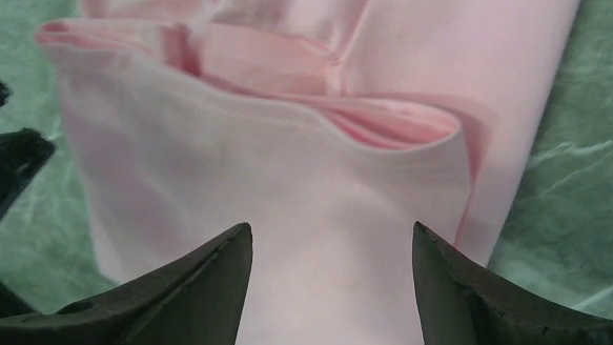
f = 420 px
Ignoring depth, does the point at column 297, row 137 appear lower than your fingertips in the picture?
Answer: No.
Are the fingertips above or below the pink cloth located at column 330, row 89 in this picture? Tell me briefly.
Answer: In the picture, the fingertips are below the pink cloth located at column 330, row 89.
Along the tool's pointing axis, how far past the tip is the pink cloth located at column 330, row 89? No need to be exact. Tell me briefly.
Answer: Approx. 0.06 m.
